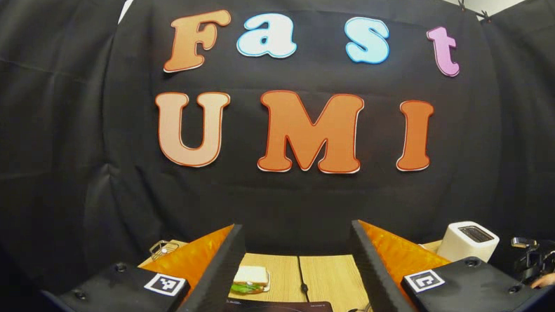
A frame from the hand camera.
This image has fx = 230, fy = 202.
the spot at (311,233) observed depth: 825 millimeters
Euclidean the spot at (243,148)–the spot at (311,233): 449 millimeters
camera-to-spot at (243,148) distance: 798 millimeters
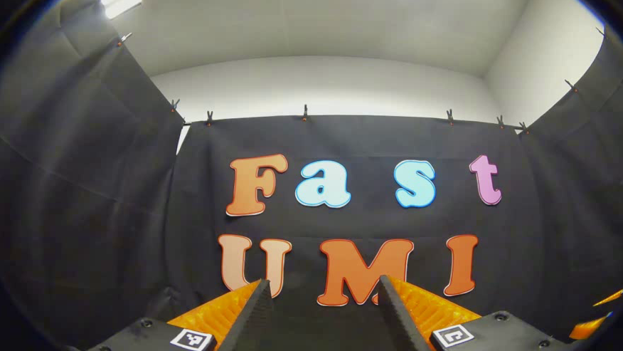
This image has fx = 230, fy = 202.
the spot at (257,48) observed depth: 1909 millimeters
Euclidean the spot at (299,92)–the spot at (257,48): 802 millimeters
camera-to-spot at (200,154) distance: 1114 millimeters
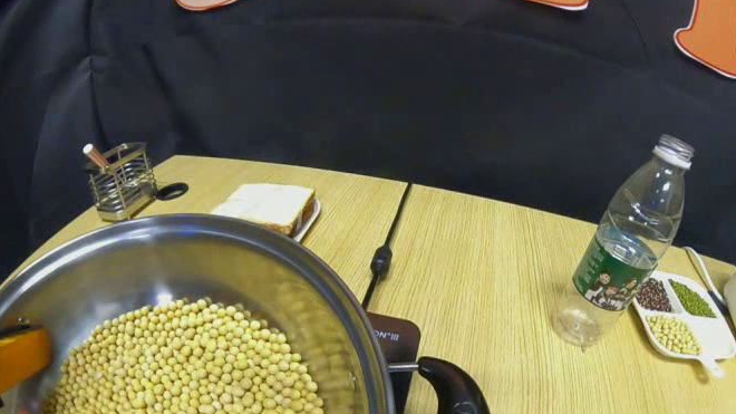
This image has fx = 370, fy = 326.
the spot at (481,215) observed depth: 482 millimeters
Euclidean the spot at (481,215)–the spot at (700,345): 352 millimeters
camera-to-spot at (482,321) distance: 298 millimeters
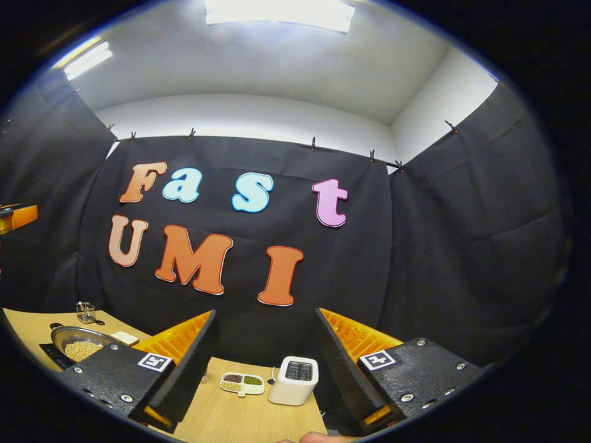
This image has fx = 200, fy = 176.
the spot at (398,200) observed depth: 1025 millimeters
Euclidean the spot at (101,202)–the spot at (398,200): 1851 millimeters
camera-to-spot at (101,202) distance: 796 millimeters
